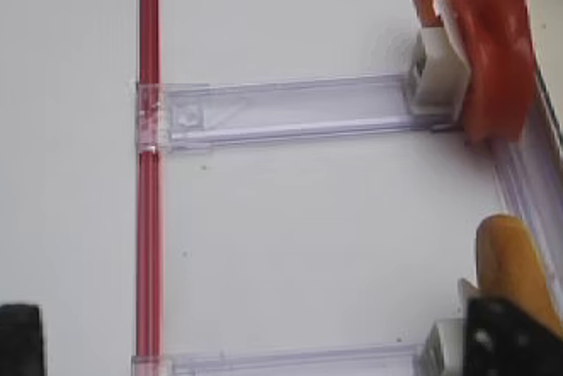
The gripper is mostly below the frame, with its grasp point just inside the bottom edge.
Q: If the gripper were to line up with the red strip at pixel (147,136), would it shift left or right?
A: Left
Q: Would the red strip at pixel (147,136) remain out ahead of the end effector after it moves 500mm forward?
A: No
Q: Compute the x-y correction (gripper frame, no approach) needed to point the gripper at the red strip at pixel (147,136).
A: Left: 42mm and down: 47mm
